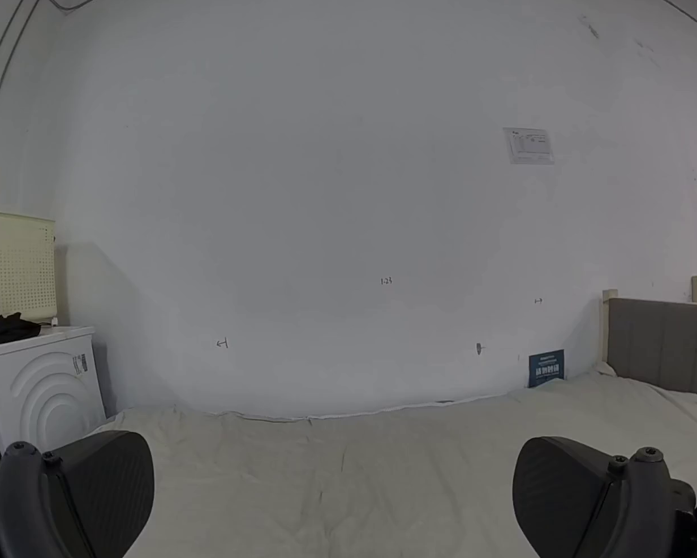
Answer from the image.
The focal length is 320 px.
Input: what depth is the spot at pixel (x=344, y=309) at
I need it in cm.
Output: around 114.7 cm
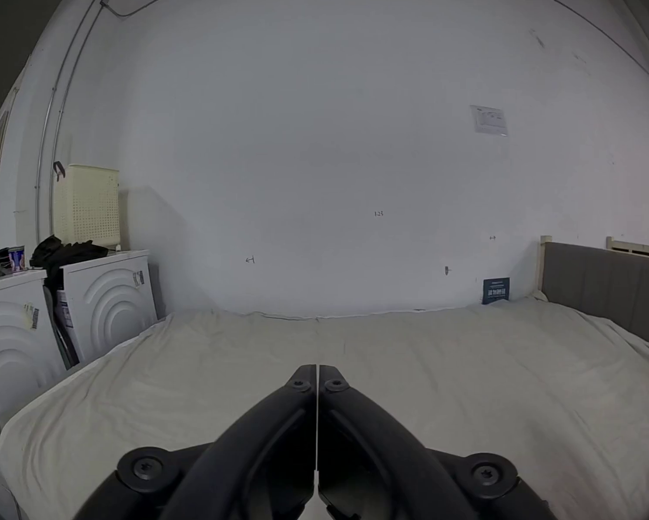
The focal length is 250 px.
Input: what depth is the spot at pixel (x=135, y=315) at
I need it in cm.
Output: around 100.2 cm
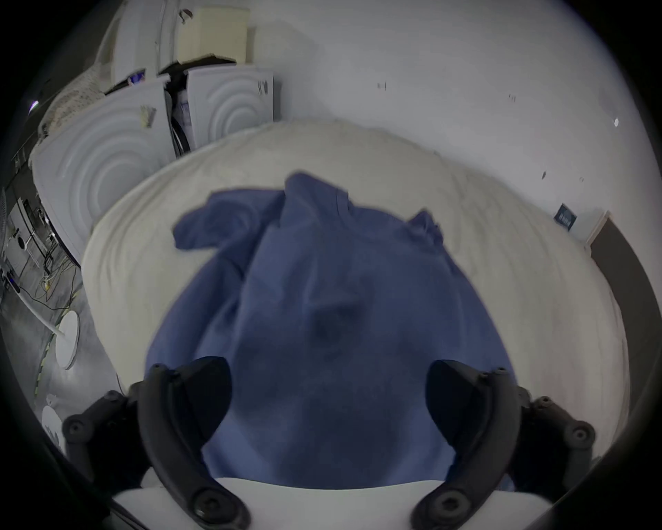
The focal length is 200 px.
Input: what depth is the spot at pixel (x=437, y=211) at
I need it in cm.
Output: around 31.8 cm
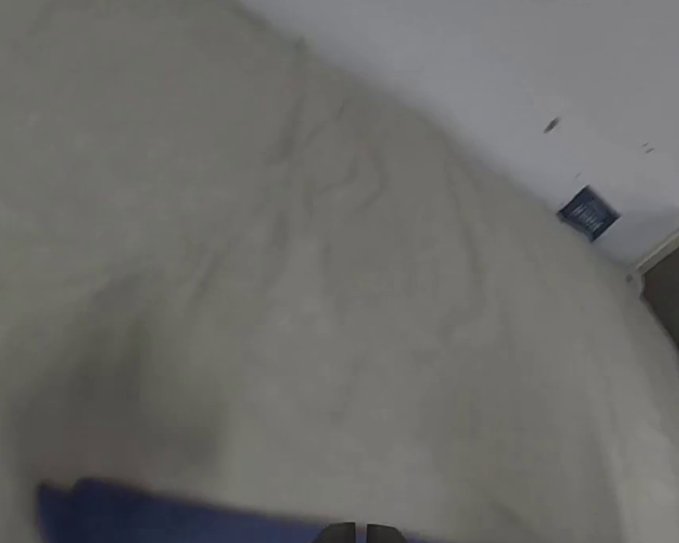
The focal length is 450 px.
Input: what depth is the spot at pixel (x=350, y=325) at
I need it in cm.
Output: around 38.7 cm
